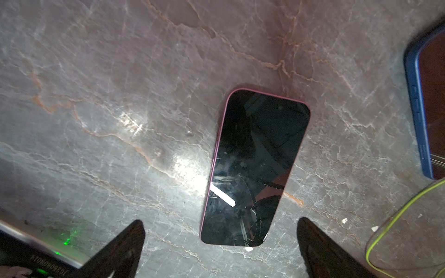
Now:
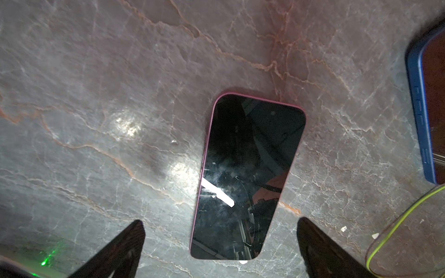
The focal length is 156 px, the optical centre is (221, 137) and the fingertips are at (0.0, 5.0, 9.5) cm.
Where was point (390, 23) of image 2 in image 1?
[390, 27]
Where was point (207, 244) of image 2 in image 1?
[216, 229]
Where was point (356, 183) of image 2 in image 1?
[356, 177]
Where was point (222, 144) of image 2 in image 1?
[234, 135]
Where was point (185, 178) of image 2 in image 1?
[198, 167]
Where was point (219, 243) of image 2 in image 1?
[228, 229]
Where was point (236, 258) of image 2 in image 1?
[243, 244]
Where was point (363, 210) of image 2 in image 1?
[363, 203]
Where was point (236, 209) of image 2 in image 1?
[244, 197]
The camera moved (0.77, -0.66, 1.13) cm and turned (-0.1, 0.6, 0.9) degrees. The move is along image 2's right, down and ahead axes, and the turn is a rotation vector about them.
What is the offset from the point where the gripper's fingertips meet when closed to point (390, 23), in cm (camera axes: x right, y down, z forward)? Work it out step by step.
Same point in image 1: (390, 27)
Lens distortion: small
With the camera's turn undone = (390, 27) rotated by (0.1, -0.6, -0.9) degrees = (385, 25)
Parallax in x = 385 - 390 = -5 px, too small to triangulate
Depth: about 11.3 cm
Right of the camera: about 12.3 cm
Down from the camera: about -7.8 cm
Offset = (right, down, depth) - fingertips = (12.3, -7.8, 11.3) - (0.0, 5.0, 9.5) = (12.3, -12.8, 1.8) cm
Is that point where the fingertips would close? no
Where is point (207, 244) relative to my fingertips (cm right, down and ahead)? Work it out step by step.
Same point in image 1: (216, 229)
Lens distortion: small
With the camera's turn undone = (216, 229) rotated by (0.1, -0.6, -0.9) degrees = (216, 229)
Parallax in y = 229 - 244 = -15 px
Pixels from centre = 229 - 137 = 92 px
Depth = (focal length * move down - pixels from centre * move ahead) / parallax = (156 * (-0.66) - 92 * 1.13) / (-15) = (-102.96 - 103.96) / (-15) = -206.92 / (-15) = 13.8 cm
Right of the camera: about -1.3 cm
Down from the camera: about 8.9 cm
Offset = (right, down, depth) - fingertips = (-1.3, 8.9, 13.8) - (0.0, 5.0, 9.5) = (-1.3, 3.9, 4.3) cm
Is that point where the fingertips would close? no
